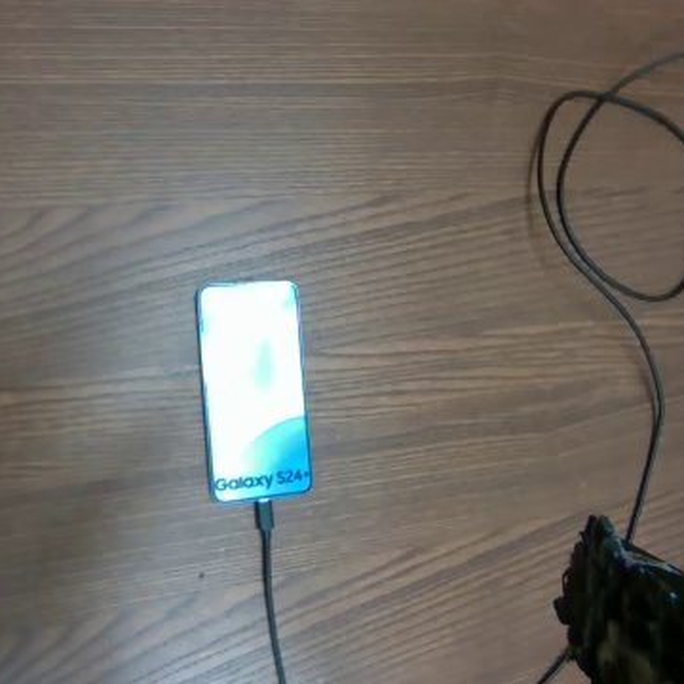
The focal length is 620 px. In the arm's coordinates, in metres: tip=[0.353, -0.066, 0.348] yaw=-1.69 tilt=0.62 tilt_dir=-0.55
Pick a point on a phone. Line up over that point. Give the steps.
Phone: at (249, 312)
Spot straight below the gripper: (138, 439)
Gap right in the picture ≈ 0.077 m
Gap up in the picture ≈ 0.093 m
Picture right, in the arm's axes = (cos(yaw), sin(yaw)) = (cos(-1.69), sin(-1.69)) = (-0.119, -0.993)
Picture up, in the arm's axes = (-sin(yaw), cos(yaw)) = (0.993, -0.119)
Move = gap right × picture right + gap up × picture up = 0.077 × (-0.119, -0.993) + 0.093 × (0.993, -0.119) = (0.083, -0.088) m
Target = tip + move = (0.353, -0.066) + (0.083, -0.088) = (0.436, -0.154) m
Distance to move = √(0.083² + (-0.088)²) = 0.121 m
Lined up to begin with (within 0.02 m)? 0.121 ≥ 0.02, so no
